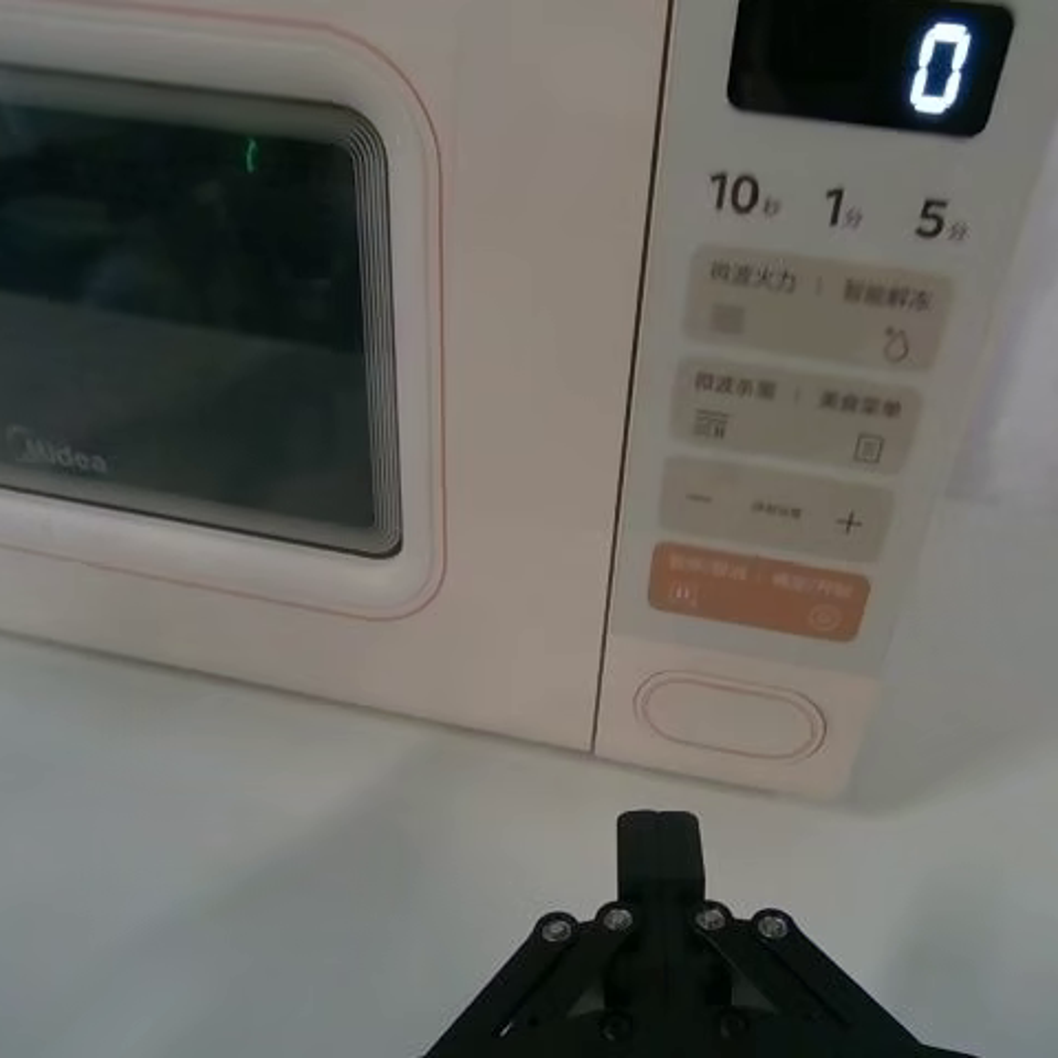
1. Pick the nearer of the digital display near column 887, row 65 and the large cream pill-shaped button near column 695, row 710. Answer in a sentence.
Out of the digital display near column 887, row 65 and the large cream pill-shaped button near column 695, row 710, closest to the camera is the digital display.
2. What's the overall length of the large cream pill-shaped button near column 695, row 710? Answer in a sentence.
The object referred to as the large cream pill-shaped button near column 695, row 710 is roughly 58 millimetres long.
